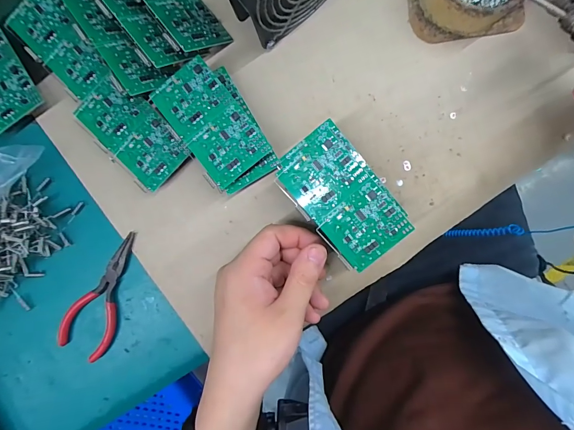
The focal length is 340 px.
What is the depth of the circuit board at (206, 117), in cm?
28.8
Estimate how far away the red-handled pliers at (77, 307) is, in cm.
32.9
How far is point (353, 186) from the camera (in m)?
0.264
